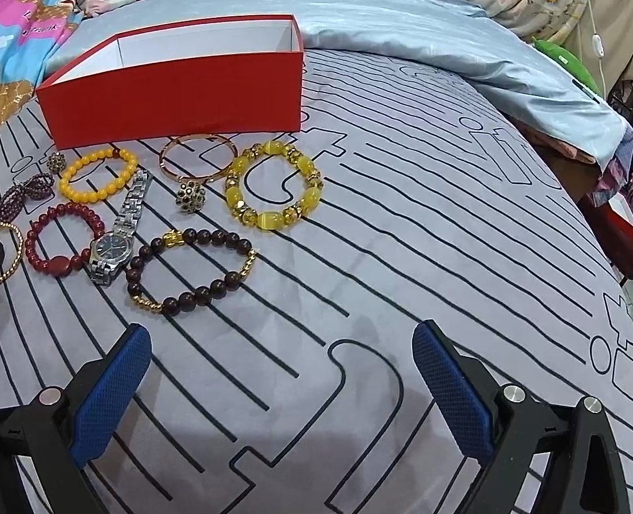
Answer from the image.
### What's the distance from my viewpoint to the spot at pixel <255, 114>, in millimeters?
224 mm

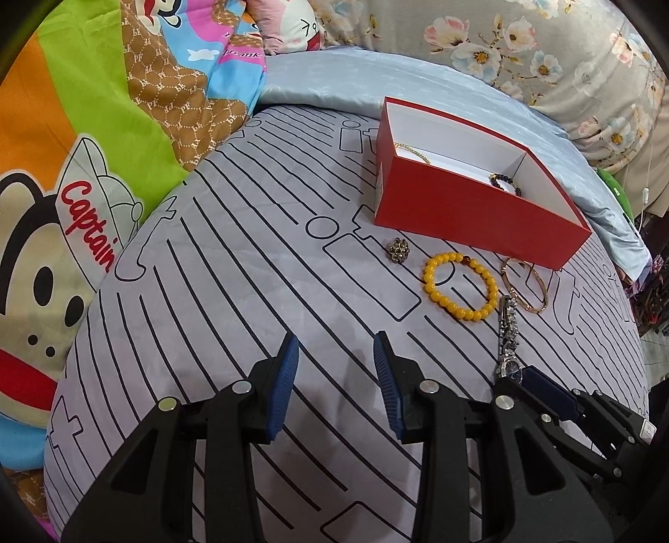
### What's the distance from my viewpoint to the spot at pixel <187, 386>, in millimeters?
118 mm

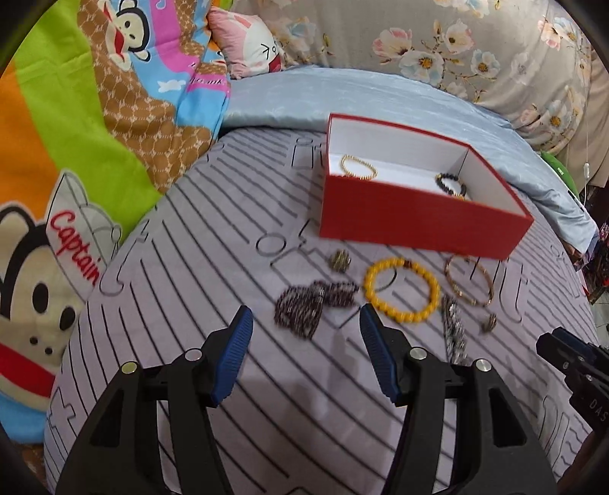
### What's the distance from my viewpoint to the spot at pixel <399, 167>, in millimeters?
316 mm

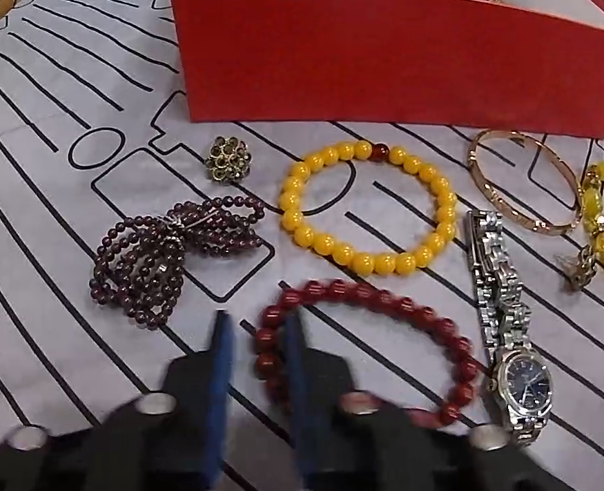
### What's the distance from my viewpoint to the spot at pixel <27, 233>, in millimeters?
140 mm

